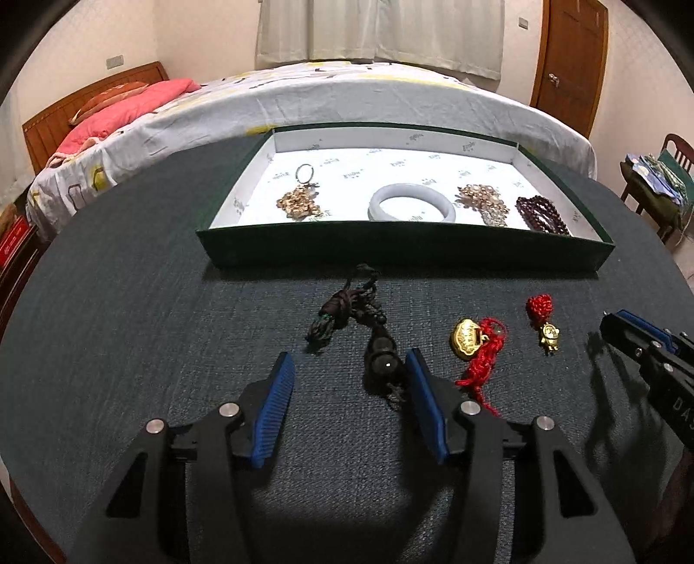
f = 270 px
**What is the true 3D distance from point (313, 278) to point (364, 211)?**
The segment joining point (313, 278) and point (364, 211) has a length of 7.7 cm.

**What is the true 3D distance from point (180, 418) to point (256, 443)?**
The segment joining point (180, 418) and point (256, 443) has a length of 7.5 cm.

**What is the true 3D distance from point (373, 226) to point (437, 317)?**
The segment joining point (373, 226) and point (437, 317) has a length of 6.2 cm.

